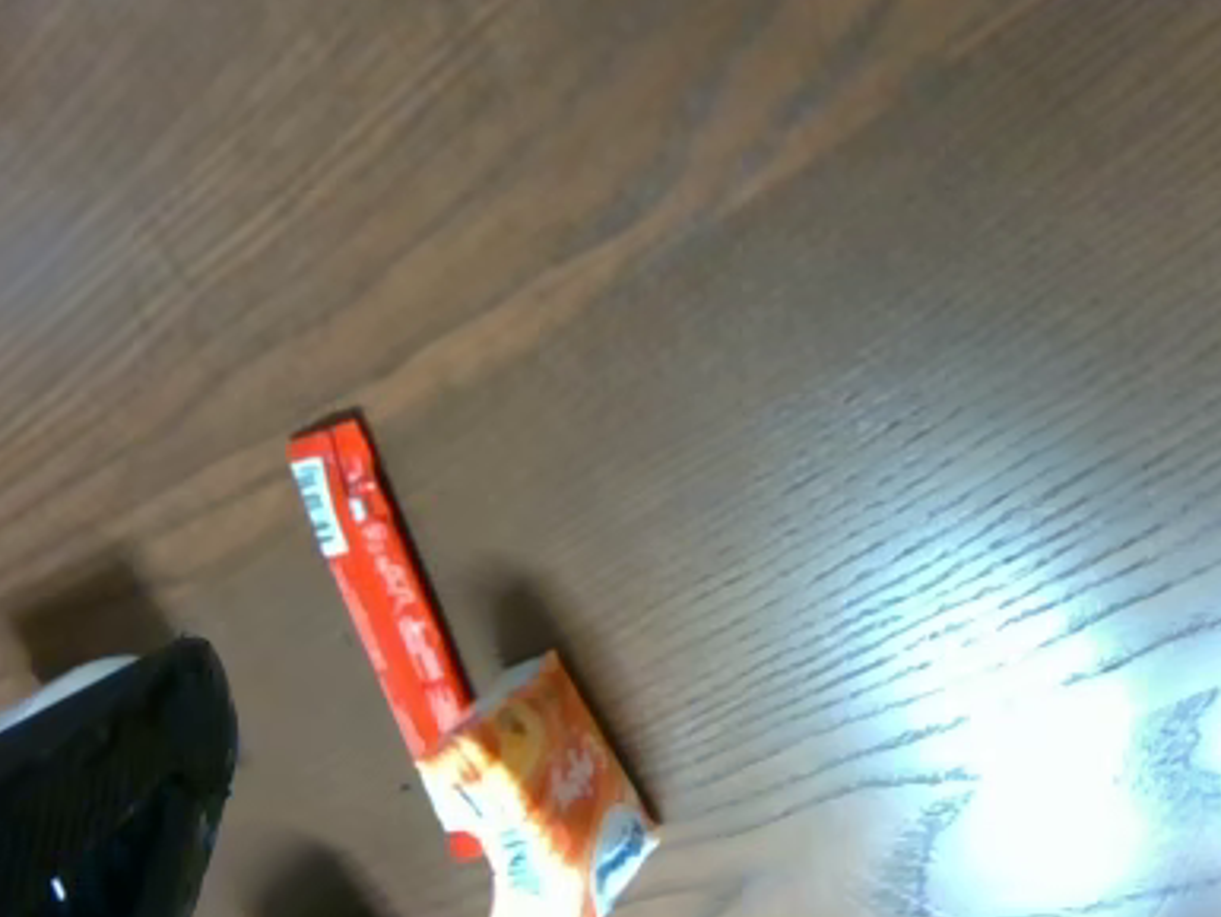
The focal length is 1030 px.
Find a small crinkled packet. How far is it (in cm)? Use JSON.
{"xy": [528, 782], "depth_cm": 29.6}
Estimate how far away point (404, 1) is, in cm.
30.1
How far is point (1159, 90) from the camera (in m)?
0.248
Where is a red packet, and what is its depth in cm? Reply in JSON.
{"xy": [356, 528], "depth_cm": 33.8}
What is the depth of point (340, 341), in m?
0.334
